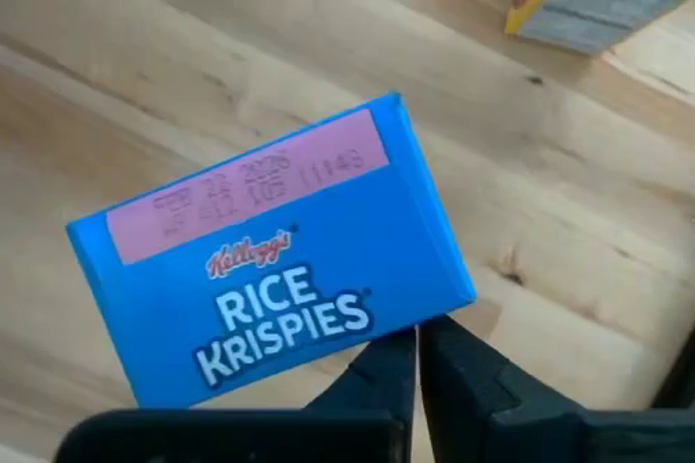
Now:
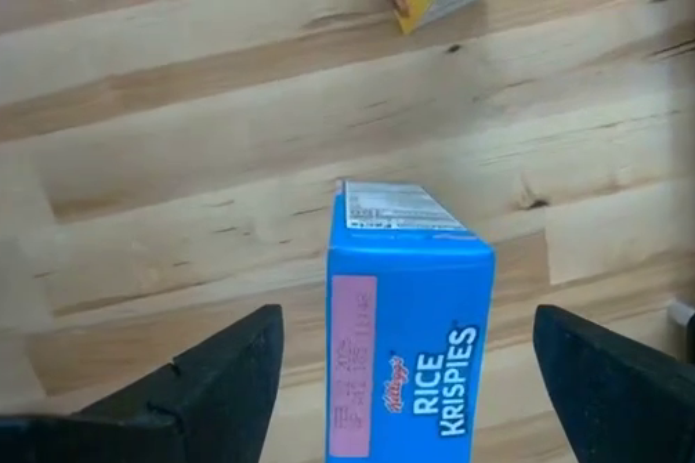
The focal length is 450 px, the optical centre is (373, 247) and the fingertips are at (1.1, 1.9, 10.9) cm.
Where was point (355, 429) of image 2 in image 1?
[165, 229]
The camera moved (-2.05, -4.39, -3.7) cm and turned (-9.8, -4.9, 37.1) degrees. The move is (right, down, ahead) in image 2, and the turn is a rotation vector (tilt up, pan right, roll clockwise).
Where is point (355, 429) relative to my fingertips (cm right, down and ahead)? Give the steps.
Match in image 1: (165, 229)
Lens distortion: small
Without the rotation = (165, 229) rotated by (9.8, 4.9, -37.1) degrees = (215, 272)
Shift in y = 272 − 429 = -157 px
Pixels from centre = 272 − 247 = 25 px
Depth = (focal length × move down − pixels from centre × move ahead) ÷ shift = (450 × (-4.39) − 25 × (-3.7)) ÷ (-157) = (-1975.5 − (-92.5)) ÷ (-157) = -1883 ÷ (-157) = 12.0 cm
Right of the camera = (x − centre x) × depth ÷ focal length = (355 − 373) × 12.0 ÷ 450 = -0.5 cm
Down from the camera = (y − centre y) × depth ÷ focal length = (429 − 247) × 12.0 ÷ 450 = 4.9 cm
From the fingertips = (right, down, depth) − fingertips = (-0.5, 4.9, 12.0) − (1.1, 1.9, 10.9) = (-1.6, 3.0, 1.1) cm
Between the fingers? no
